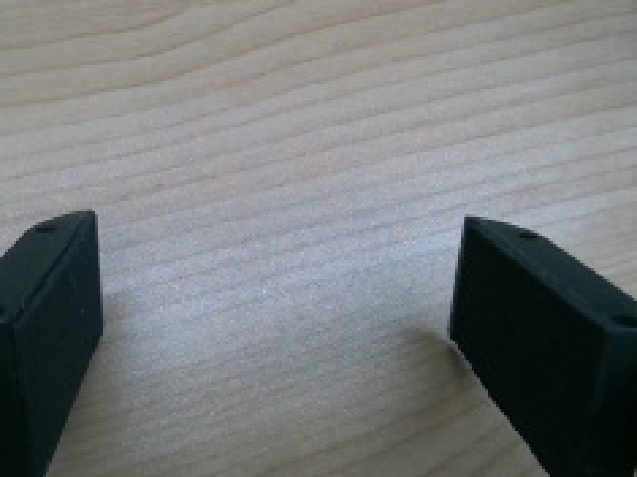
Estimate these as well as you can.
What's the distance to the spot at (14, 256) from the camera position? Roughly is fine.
3 inches
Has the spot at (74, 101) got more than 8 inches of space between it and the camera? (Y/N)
N
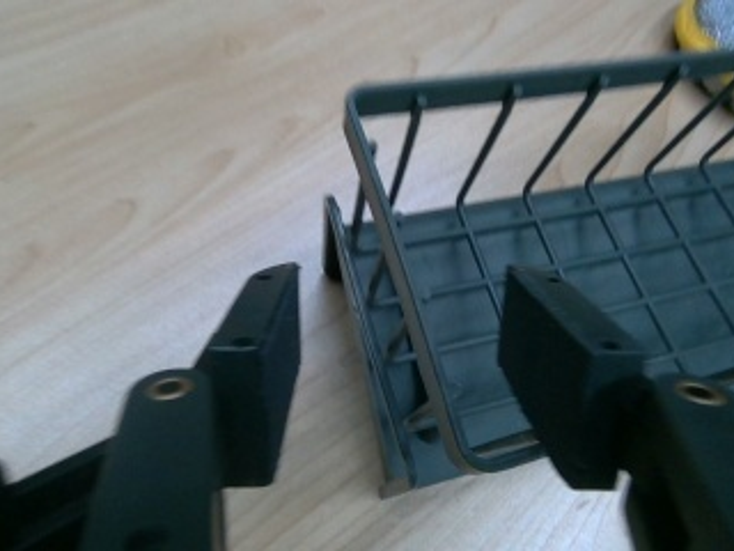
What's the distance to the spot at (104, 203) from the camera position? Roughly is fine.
8 inches
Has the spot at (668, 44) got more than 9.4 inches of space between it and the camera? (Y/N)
Y
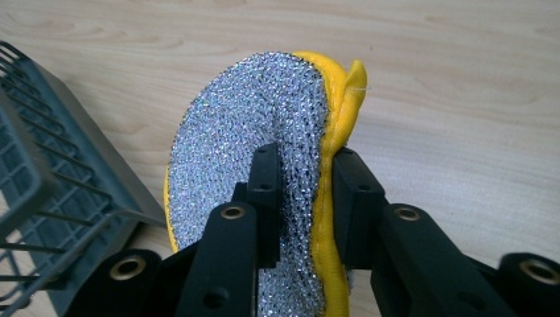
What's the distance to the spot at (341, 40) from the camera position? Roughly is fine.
10 inches
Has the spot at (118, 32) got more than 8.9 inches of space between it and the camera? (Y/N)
Y
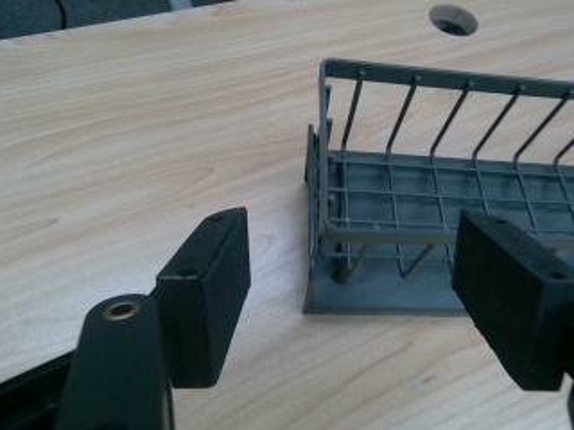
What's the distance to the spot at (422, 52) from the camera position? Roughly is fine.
14 inches
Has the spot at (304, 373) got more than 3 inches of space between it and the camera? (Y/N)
Y
